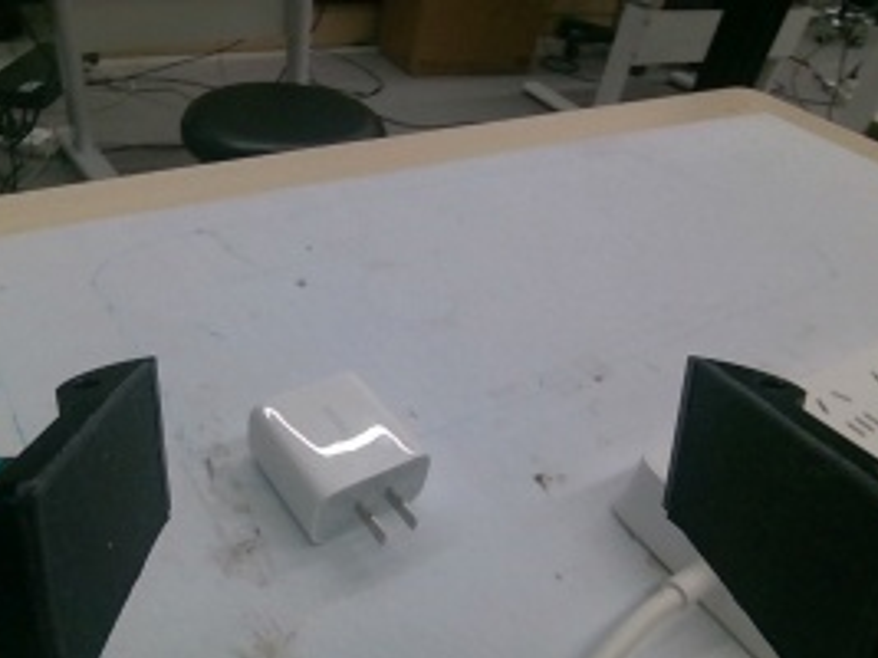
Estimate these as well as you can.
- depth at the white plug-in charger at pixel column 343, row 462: 0.8 ft
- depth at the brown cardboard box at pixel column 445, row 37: 8.2 ft
